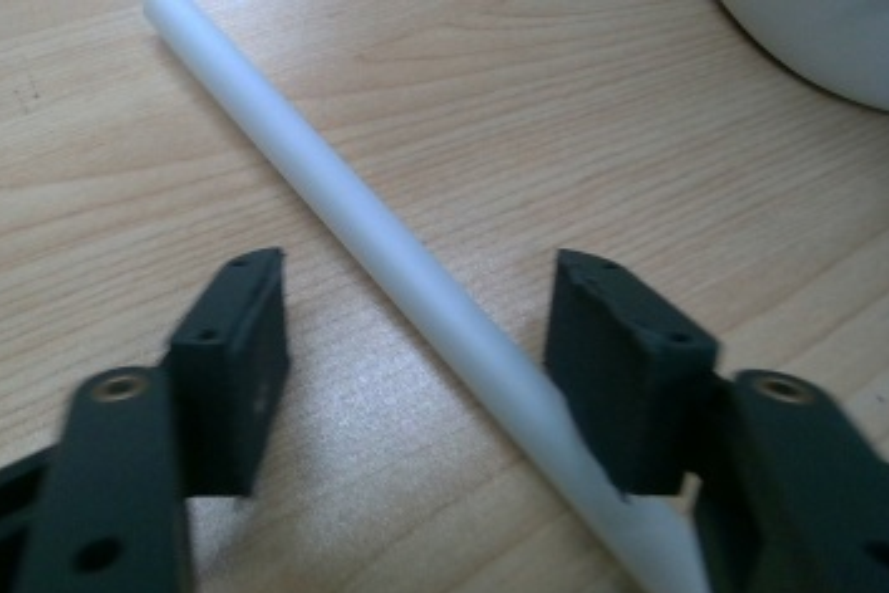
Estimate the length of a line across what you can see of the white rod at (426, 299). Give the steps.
True size ≈ 1.1 cm
Opposite edges: (407, 317), (450, 278)
Size in pixels = √((450 − 407)² + (317 − 278)²) = 58 px
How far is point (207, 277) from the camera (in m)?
0.115
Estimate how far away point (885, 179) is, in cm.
12.9
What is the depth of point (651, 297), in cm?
7.8
